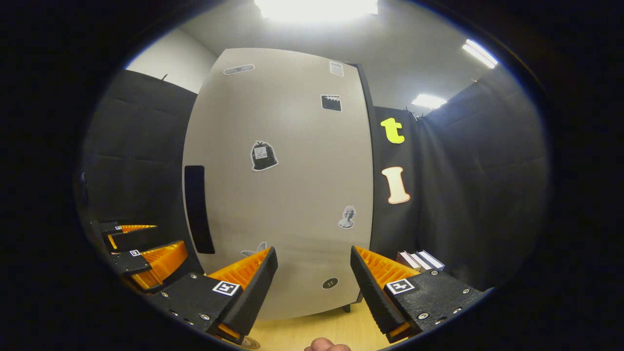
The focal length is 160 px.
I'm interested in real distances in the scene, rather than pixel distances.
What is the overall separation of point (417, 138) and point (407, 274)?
1307 millimetres

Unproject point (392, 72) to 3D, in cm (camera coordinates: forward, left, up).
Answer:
(122.8, -93.6, 142.8)

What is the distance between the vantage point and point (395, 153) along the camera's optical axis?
3.369 feet

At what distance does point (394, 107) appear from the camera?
1.13 m

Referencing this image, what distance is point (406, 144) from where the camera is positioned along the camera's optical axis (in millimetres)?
1030

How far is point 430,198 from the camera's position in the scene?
2.725 ft

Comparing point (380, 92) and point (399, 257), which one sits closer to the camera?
point (399, 257)

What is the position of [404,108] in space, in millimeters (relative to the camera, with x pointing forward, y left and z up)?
(1117, -848, 742)

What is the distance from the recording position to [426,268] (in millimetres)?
305

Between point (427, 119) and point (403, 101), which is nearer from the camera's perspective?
point (427, 119)

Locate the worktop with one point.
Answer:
[312, 332]

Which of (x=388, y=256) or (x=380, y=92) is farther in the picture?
(x=380, y=92)

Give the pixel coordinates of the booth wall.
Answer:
(468, 195)

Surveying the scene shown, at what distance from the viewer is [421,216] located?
2.810ft

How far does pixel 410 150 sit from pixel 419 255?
0.91m

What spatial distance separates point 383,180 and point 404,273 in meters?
0.99

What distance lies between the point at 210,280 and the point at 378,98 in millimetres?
1605

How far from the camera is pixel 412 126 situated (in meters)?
1.06

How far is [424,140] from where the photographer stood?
95.5 cm

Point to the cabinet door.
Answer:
[287,195]
